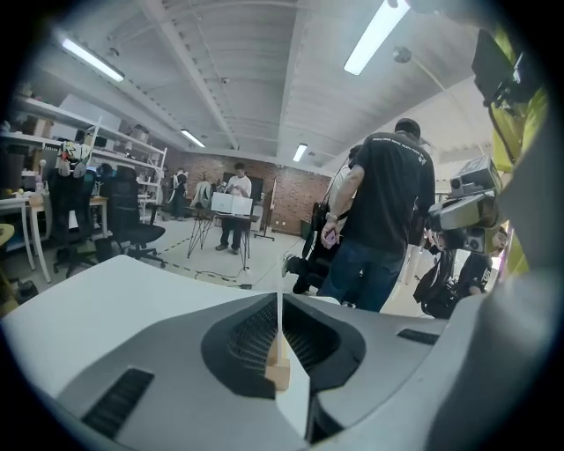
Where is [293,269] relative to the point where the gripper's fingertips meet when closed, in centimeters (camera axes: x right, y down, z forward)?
(10.9, 41.2, 120.9)

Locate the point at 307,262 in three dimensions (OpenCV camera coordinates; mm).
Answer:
(242, 377, 1267)

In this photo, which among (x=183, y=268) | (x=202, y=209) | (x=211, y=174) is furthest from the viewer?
(x=211, y=174)

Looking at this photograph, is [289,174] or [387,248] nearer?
[387,248]

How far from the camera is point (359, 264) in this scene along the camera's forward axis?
60.2cm

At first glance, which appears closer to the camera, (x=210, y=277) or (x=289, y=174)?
(x=210, y=277)

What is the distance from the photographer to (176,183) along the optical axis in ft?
10.527

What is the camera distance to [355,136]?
8.031ft

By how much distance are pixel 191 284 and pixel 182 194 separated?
4302 mm

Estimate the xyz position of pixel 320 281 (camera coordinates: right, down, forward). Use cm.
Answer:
(30.4, 45.9, 100.3)

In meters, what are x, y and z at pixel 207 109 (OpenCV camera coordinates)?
(-1.669, -2.569, 2.176)

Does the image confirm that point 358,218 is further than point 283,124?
No

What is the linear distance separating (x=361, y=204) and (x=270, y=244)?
2.786 metres

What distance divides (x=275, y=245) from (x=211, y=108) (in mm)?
3351

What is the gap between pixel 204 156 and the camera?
12.842 feet

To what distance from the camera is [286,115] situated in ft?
7.543

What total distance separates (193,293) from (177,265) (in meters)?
1.687

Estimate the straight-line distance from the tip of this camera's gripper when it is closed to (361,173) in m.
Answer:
0.690

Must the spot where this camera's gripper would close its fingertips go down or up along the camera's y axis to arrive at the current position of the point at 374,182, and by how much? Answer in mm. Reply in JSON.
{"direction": "up", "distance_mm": 256}

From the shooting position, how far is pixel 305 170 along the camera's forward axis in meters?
4.386

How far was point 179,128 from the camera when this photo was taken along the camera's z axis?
275.7 cm

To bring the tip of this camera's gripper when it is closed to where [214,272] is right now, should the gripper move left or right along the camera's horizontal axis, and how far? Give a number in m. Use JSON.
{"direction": "left", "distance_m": 0.868}

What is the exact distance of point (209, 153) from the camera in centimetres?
392.1

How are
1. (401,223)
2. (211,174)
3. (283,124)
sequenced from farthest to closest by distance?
(211,174), (283,124), (401,223)

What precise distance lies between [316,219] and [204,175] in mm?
4458

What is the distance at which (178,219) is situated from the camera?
11.143ft

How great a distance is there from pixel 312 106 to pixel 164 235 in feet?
12.087
